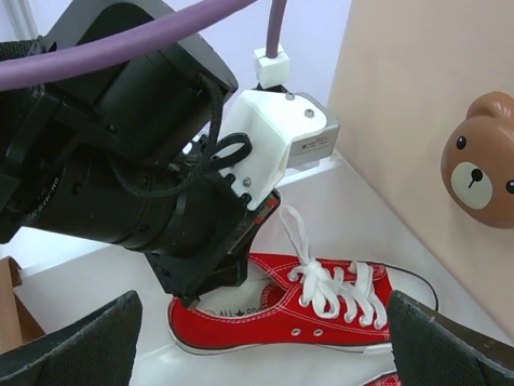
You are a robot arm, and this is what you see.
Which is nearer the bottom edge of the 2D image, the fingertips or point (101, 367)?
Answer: point (101, 367)
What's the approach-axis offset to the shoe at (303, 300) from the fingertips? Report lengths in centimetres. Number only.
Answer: 9.8
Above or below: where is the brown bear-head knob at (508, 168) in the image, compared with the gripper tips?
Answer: above
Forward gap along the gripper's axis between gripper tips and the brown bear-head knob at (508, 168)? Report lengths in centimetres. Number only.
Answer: 5.6
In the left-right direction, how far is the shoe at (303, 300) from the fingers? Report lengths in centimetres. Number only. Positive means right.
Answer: 3.1
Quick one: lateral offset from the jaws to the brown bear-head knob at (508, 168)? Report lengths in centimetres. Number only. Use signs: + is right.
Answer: 10.4
